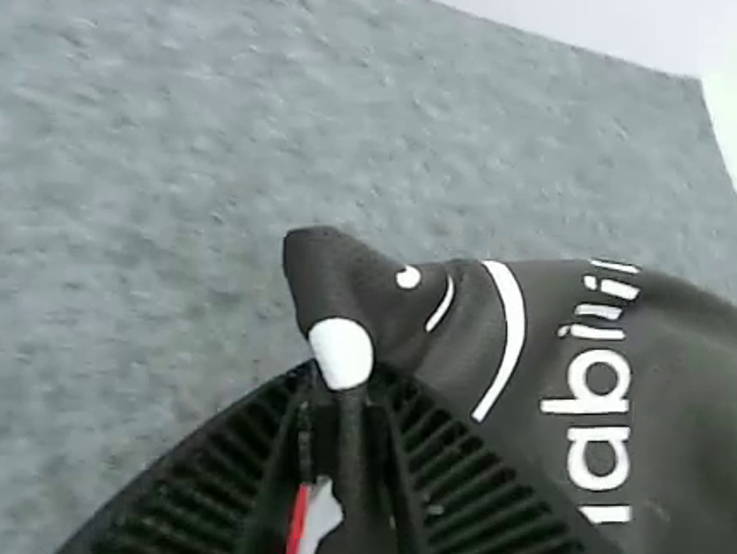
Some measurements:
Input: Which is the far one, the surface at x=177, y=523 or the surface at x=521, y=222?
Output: surface at x=521, y=222
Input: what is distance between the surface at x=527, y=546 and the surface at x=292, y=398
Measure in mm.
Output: 46
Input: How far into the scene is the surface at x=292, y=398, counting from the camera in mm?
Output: 122
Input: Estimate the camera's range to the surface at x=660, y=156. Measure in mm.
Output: 431
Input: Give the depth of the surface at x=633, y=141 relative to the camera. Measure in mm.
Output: 424
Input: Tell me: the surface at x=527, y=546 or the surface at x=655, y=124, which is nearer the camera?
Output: surface at x=527, y=546
